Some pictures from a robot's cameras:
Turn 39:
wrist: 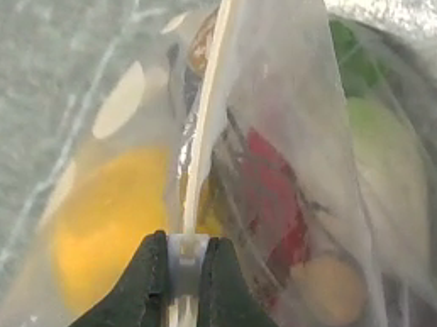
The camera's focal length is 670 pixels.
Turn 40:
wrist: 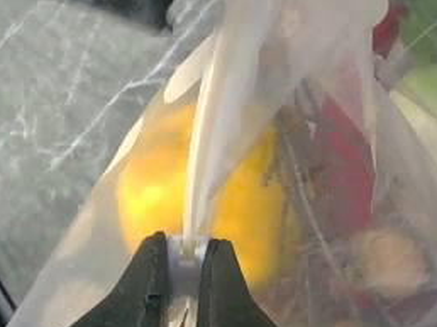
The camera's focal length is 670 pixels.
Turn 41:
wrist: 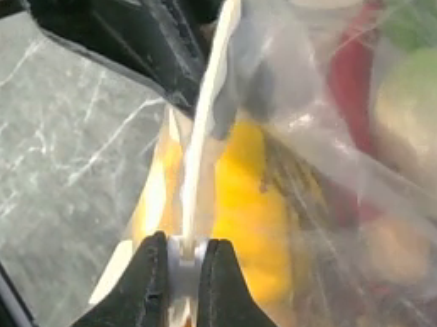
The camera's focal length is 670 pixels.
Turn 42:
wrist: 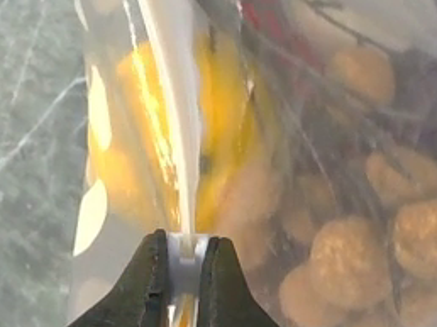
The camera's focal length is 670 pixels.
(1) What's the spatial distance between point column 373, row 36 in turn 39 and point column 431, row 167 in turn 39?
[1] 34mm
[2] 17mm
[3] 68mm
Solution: 3
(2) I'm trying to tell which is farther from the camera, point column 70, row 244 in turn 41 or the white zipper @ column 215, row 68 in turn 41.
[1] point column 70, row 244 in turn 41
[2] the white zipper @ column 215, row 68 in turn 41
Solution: 1
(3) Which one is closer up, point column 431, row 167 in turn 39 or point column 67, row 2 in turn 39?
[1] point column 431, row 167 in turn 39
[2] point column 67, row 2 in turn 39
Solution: 1
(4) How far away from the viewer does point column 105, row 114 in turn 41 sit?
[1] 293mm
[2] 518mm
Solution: 2
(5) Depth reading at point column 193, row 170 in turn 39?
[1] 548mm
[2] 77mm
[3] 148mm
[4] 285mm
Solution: 3
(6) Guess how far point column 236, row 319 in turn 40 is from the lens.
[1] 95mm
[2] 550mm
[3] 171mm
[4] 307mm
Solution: 1
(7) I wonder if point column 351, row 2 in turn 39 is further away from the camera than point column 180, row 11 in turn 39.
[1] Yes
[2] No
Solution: 2
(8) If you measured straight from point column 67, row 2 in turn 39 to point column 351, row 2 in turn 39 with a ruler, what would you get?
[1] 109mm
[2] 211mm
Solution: 2
